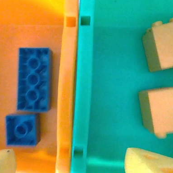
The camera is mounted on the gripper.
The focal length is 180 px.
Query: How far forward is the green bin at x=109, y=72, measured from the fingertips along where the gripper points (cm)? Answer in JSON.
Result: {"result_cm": 11.3}
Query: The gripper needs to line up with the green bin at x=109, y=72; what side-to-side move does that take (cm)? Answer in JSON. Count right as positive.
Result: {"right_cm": 4.4}
